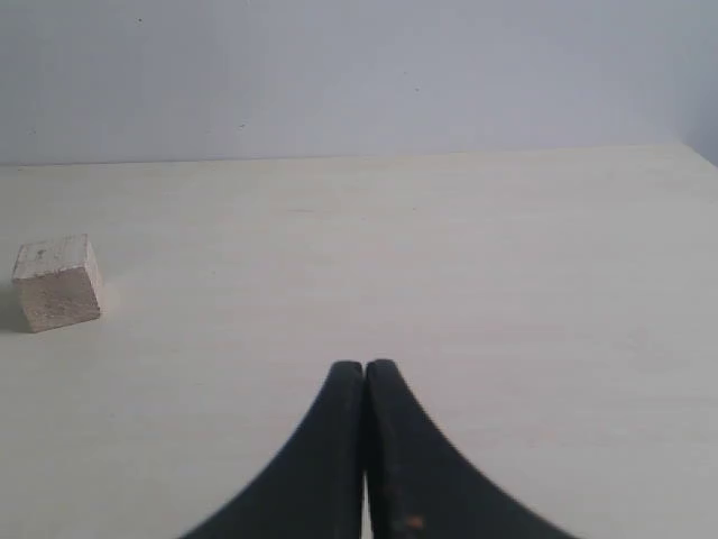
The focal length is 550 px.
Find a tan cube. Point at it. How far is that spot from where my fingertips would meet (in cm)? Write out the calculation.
Where the fingertips would meet: at (364, 404), depth ≈ 12.0 cm
Tan cube: at (58, 282), depth ≈ 41.2 cm
Ahead = object depth - fingertip depth = 41.2 - 12.0 = 29.2 cm
Right of the fingertips ≈ -22.2 cm
Down from the fingertips ≈ -0.9 cm
Total distance = sqrt(ahead^2 + right^2 + down^2) = sqrt(29.2^2 + (-22.2)^2 + (-0.9)^2) = 36.7 cm
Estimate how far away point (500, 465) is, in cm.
32.1
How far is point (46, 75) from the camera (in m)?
0.633
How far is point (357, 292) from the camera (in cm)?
46.1
